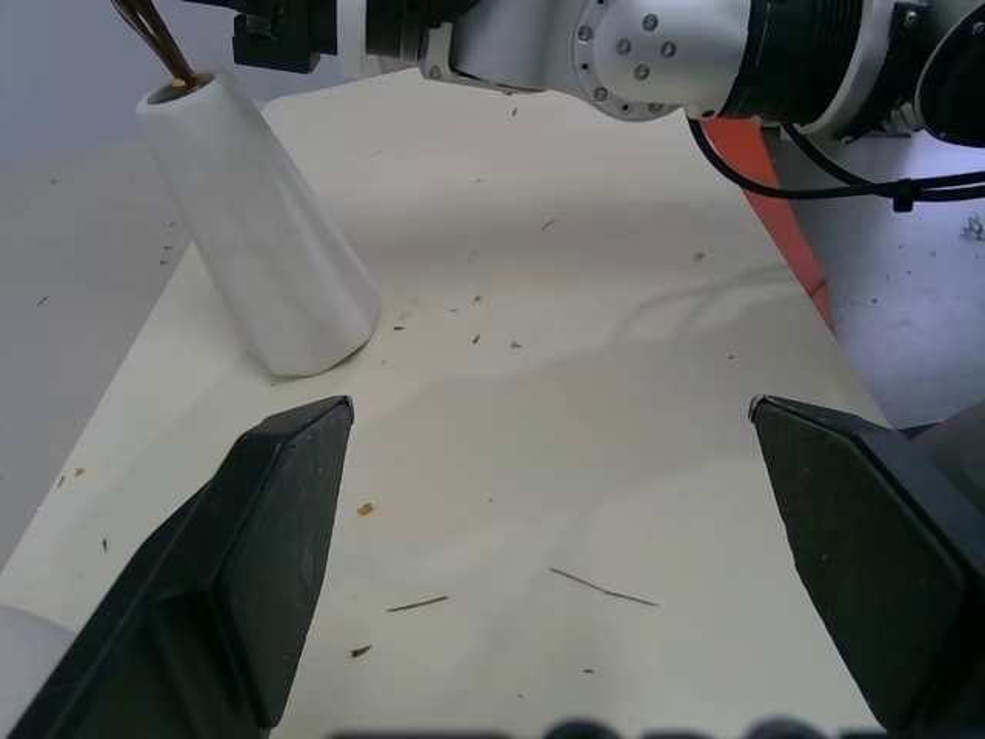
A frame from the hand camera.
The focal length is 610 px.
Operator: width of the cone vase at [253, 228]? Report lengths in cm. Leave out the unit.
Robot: 5.9
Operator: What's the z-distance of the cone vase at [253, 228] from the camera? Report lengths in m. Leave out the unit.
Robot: 0.274
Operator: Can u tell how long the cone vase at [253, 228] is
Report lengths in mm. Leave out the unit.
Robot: 143
